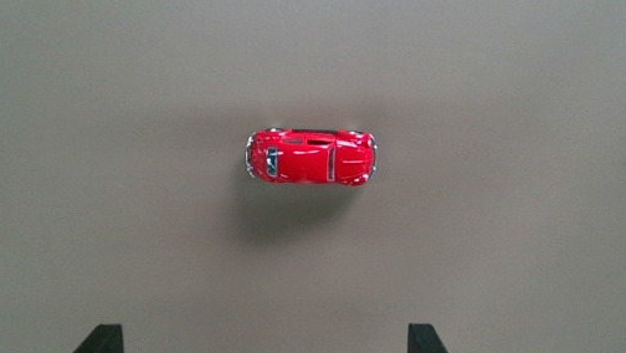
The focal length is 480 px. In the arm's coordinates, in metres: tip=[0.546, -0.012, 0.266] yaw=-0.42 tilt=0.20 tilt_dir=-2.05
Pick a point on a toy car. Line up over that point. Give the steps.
Toy car: at (291, 155)
Where the gripper would land: (287, 146)
Gap right in the picture ~ 0.003 m
Gap up in the picture ~ -0.007 m
Picture right, in the arm's axes = (cos(yaw), sin(yaw)) = (cos(-0.42), sin(-0.42)) = (0.913, -0.408)
Picture up, in the arm's axes = (-sin(yaw), cos(yaw)) = (0.408, 0.913)
Move = gap right * picture right + gap up * picture up = 0.003 * (0.913, -0.408) + (-0.007) * (0.408, 0.913) = (0.000, -0.008) m
New position = tip + move = (0.546, -0.012) + (0.000, -0.008) = (0.546, -0.020) m
Distance to move = sqrt(0.000**2 + (-0.008)**2) = 0.008 m
Already lined up (within 0.02 m)? 0.008 < 0.02, so yes
